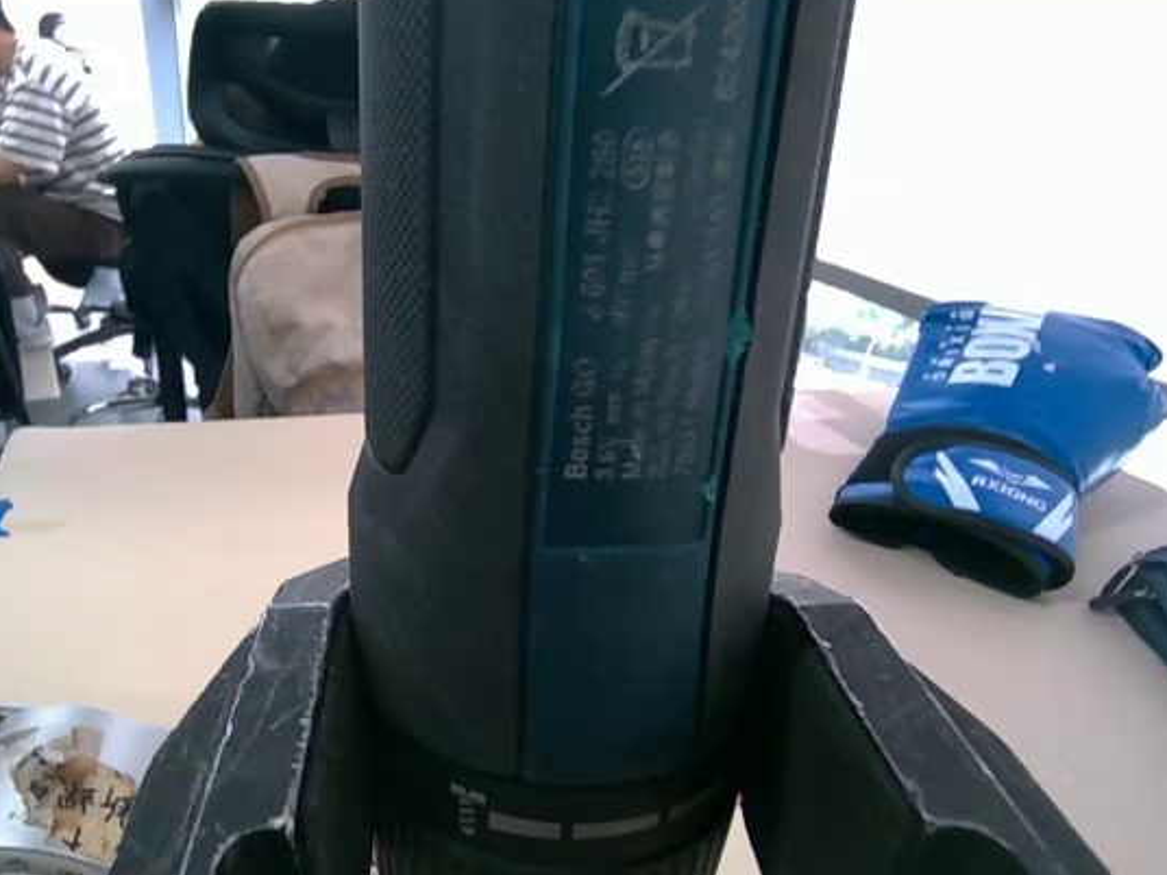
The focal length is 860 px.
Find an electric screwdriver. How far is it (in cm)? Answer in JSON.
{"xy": [593, 192], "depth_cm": 5.6}
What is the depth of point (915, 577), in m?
0.482
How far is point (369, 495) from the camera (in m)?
0.070
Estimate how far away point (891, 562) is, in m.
0.495
